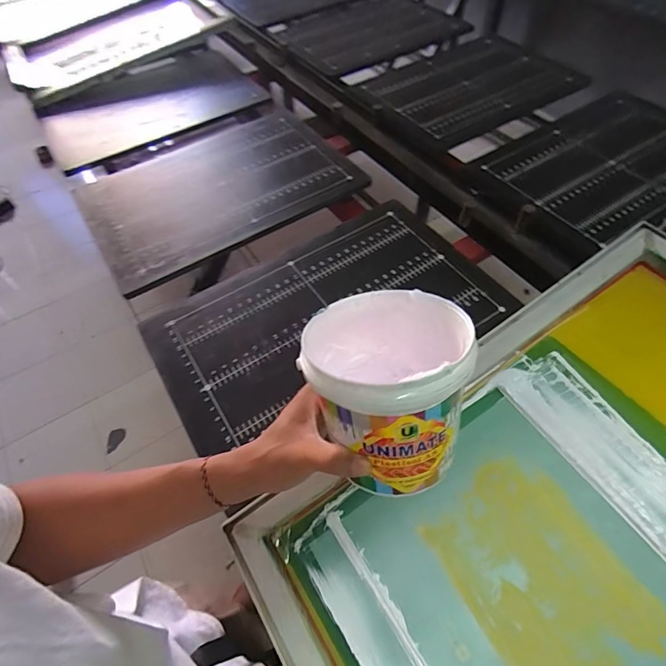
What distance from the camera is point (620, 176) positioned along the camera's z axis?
0.86 m

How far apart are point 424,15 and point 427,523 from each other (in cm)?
151.2

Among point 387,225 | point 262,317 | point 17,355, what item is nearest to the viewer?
point 262,317

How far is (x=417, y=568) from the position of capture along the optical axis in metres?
0.42

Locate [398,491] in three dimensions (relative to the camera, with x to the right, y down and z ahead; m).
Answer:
(0.051, 0.124, 0.319)

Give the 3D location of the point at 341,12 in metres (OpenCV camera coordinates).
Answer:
(0.027, -1.052, 1.338)

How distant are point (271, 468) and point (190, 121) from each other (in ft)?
3.67

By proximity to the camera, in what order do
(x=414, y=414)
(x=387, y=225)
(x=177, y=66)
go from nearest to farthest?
(x=414, y=414), (x=387, y=225), (x=177, y=66)

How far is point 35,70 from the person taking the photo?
1389 millimetres

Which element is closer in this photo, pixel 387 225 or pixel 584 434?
pixel 584 434

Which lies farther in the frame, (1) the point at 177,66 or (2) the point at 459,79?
(1) the point at 177,66

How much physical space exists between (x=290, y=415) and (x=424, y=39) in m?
1.27

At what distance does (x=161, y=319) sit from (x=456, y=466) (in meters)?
0.55

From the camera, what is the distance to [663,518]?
16.10 inches

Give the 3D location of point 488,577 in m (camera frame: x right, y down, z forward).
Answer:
(0.155, 0.244, 0.406)

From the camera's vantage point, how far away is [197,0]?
1.31 metres

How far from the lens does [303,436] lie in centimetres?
33.4

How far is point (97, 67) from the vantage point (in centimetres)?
123.9

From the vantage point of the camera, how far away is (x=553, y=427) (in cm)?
46.7

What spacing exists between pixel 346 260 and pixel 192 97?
2.485 feet

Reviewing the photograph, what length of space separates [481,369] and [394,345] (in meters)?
0.18

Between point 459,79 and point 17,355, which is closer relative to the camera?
point 459,79

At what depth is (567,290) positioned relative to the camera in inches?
20.21
